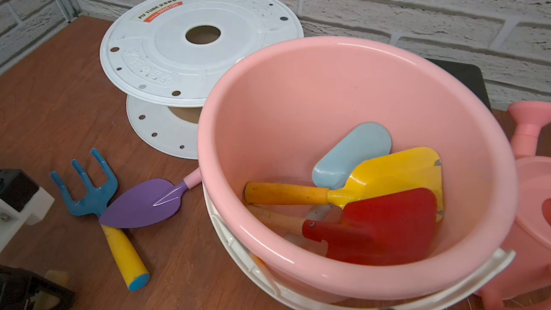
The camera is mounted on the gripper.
Which horizontal direction in the image must a gripper holding the yellow scoop seen at 410,169 go to deliver it to the purple trowel seen at 151,202, right or left?
Answer: left
If the yellow scoop seen at 410,169 were shoved straight toward the purple trowel seen at 151,202, which way would it slide in the camera's view, right or left?
Answer: left
